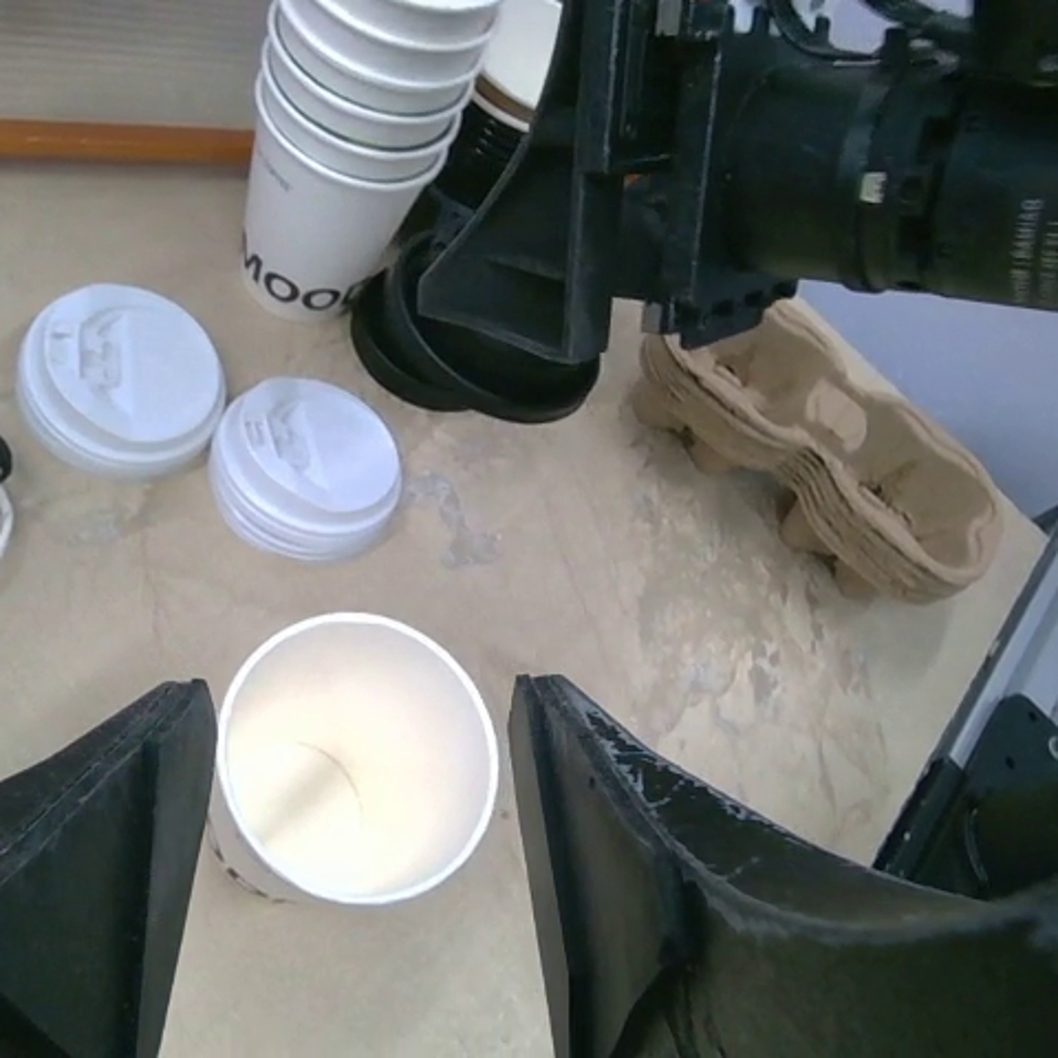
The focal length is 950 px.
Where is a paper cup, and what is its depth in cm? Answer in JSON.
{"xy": [364, 126], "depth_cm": 38.2}
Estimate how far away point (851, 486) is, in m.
0.484
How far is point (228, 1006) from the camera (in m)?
0.340
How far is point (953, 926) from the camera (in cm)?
4.0
